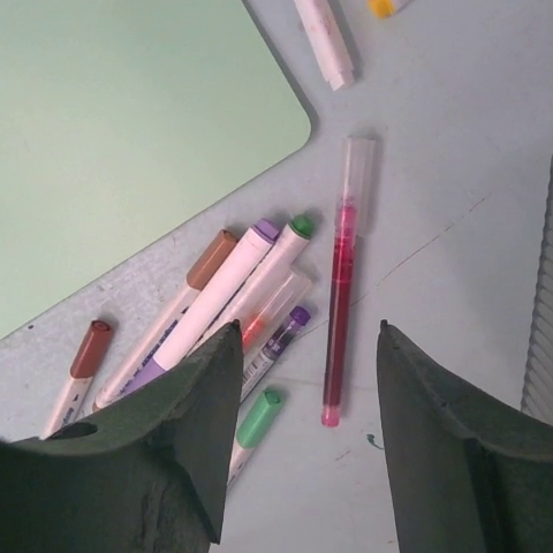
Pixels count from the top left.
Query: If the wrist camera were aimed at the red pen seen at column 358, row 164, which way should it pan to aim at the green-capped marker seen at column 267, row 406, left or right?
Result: Left.
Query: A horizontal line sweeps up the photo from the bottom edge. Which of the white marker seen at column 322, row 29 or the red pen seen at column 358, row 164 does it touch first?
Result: The red pen.
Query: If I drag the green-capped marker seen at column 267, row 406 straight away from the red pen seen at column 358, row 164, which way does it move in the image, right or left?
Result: Left.
